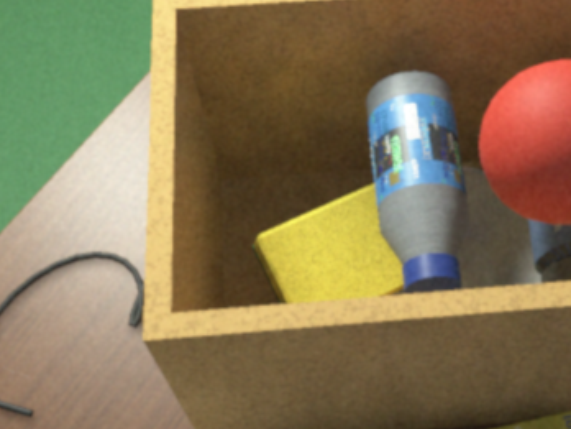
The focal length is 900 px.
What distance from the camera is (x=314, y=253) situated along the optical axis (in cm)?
50.2

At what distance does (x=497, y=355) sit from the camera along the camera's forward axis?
0.43m

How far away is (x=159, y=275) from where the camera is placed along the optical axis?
409mm

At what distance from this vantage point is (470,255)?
0.58 metres

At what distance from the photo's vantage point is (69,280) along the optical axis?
23.85 inches

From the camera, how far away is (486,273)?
575 mm

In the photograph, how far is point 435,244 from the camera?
45.3 centimetres

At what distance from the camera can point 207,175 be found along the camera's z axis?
0.56 meters

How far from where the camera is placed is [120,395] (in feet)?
1.84
